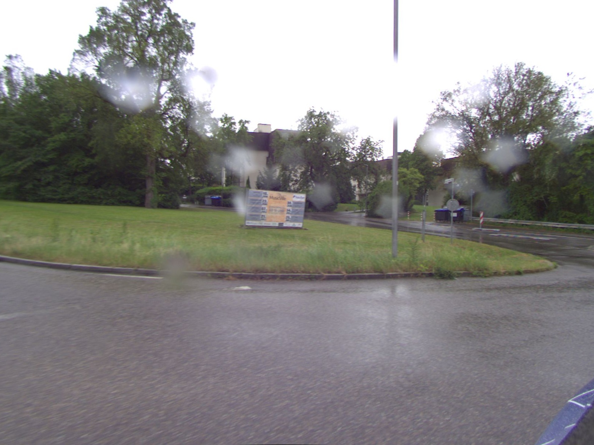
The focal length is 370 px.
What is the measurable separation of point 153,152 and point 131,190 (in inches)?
238

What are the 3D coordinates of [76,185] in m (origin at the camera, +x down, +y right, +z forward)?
(-3.82, -23.77, 38.85)

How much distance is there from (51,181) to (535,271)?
45865 mm

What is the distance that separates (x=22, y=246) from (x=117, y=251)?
2656 mm

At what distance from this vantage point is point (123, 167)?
42.9 meters

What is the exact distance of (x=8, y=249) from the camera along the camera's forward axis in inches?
354

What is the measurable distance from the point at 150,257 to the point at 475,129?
35.3m

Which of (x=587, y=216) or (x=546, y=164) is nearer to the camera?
(x=587, y=216)

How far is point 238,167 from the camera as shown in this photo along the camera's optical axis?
78.0 meters

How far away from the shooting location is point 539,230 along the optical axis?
28210 millimetres

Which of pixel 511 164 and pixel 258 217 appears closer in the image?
pixel 258 217

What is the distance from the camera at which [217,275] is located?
25.4 ft

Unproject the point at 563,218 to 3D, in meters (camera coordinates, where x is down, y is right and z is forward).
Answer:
(-0.32, 22.08, 31.32)

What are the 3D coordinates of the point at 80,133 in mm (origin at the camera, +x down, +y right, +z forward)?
(-9203, -23392, 38850)

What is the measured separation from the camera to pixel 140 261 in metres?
8.06

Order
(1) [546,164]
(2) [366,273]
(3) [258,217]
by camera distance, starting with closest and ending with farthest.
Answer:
(2) [366,273] → (3) [258,217] → (1) [546,164]

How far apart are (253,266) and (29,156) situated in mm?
40354

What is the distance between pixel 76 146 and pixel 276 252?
1588 inches

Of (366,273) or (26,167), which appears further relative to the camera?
(26,167)

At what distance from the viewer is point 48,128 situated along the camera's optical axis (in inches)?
1615

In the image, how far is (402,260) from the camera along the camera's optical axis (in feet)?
30.8

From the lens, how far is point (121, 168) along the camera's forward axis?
40070mm

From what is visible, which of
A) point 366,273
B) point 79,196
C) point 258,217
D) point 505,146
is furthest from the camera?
point 79,196
